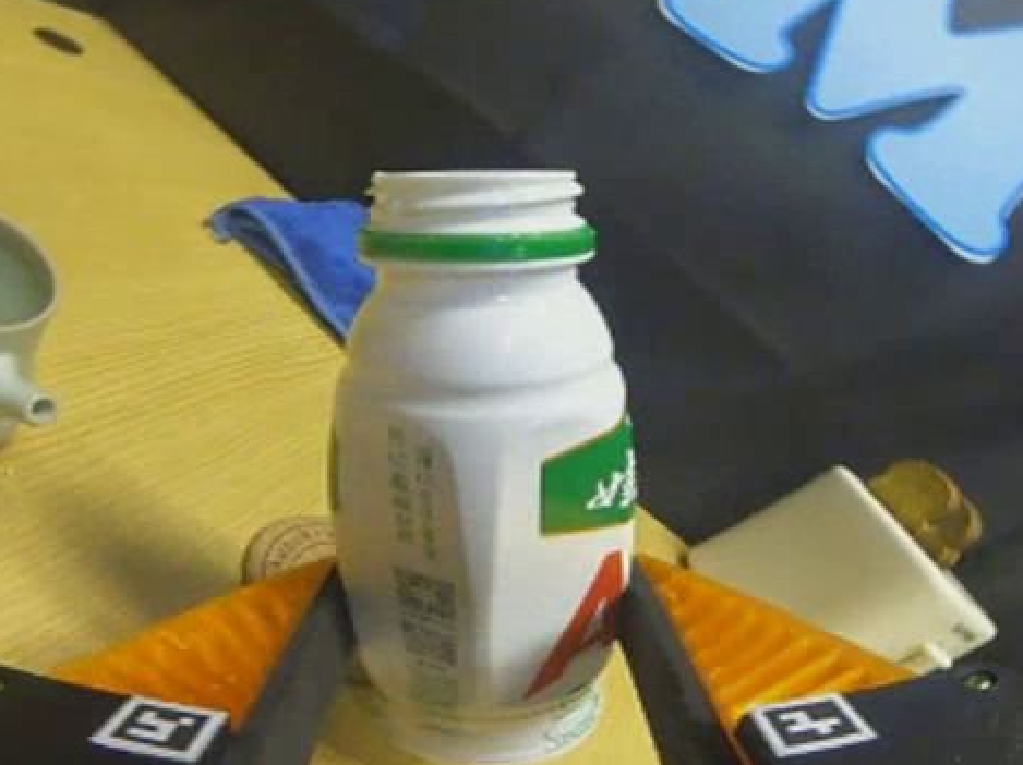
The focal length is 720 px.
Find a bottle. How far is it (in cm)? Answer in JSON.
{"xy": [480, 417], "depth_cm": 10.5}
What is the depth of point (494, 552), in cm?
11.2
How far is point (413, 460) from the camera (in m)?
0.110
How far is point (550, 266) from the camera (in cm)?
10.8
